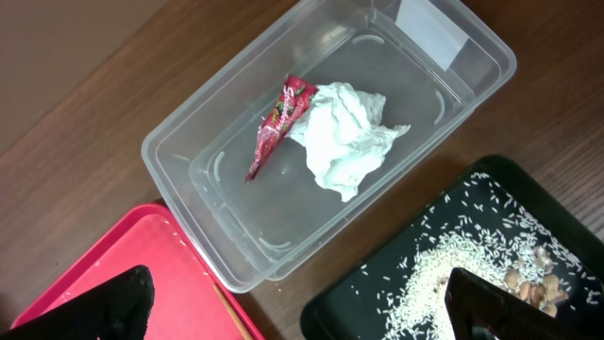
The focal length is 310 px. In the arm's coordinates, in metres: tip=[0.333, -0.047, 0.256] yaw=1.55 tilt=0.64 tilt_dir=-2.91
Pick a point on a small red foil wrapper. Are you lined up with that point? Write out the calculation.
Small red foil wrapper: at (293, 104)
Going straight down, the gripper lands at: (342, 242)
Offset right in the image ≈ -0.051 m
Offset up in the image ≈ 0.157 m
Image right, in the arm's axes = (cos(yaw), sin(yaw)) = (cos(1.55), sin(1.55)) = (0.021, 1.000)
Image up, in the arm's axes = (-sin(yaw), cos(yaw)) = (-1.000, 0.021)
Move = offset right * image right + offset up * image up = -0.051 * (0.021, 1.000) + 0.157 * (-1.000, 0.021) = (-0.158, -0.048) m
Target = tip + move = (0.333, -0.047) + (-0.158, -0.048) = (0.175, -0.095) m
Distance to move = sqrt((-0.158)^2 + (-0.048)^2) = 0.165 m
Lined up (within 0.02 m)? 0.165 >= 0.02, so no
